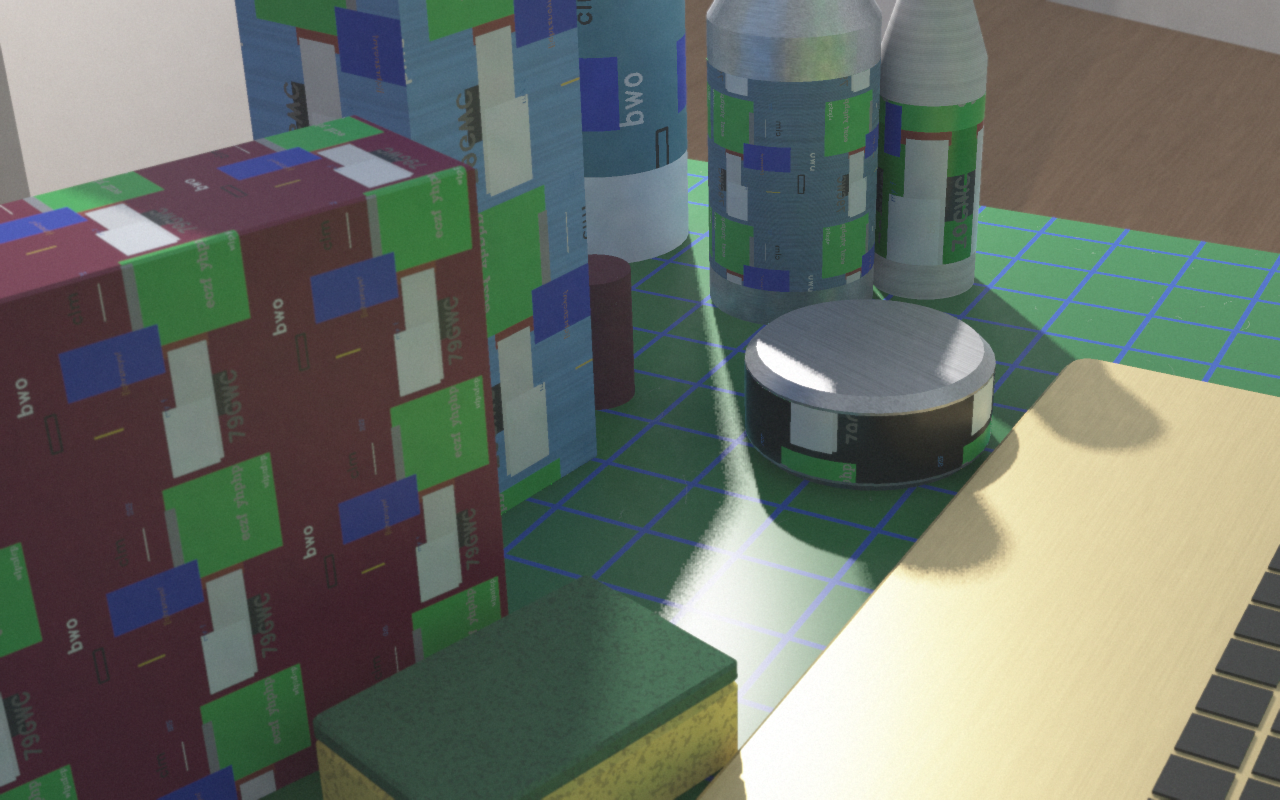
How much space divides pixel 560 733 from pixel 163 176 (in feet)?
0.54

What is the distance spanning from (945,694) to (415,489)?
0.15 metres

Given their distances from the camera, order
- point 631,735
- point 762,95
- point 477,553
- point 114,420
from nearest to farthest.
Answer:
point 114,420, point 631,735, point 477,553, point 762,95

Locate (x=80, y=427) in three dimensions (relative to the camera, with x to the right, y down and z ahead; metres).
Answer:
(-0.122, 0.006, 0.388)

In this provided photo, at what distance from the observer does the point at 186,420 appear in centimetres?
40.5

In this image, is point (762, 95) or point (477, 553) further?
point (762, 95)

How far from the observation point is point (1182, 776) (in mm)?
435

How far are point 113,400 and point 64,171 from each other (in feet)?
4.53

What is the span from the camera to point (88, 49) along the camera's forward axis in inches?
66.12

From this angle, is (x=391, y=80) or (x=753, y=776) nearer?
(x=753, y=776)

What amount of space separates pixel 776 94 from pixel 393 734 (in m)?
0.32

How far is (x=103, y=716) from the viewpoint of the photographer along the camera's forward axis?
41.8 cm

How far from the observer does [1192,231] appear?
2849 mm

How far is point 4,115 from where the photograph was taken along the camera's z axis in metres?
1.62

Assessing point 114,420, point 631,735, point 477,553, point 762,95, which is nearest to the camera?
point 114,420

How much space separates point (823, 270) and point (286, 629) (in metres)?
0.32

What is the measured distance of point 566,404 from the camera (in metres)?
0.59

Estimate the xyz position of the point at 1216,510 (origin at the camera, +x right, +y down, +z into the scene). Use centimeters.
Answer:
(17.8, 3.4, 54.8)

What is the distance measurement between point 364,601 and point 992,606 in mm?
178

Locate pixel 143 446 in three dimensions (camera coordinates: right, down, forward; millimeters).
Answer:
(-112, 10, 400)

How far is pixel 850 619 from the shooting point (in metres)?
0.50

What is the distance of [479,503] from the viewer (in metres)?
0.47

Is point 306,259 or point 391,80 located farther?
point 391,80
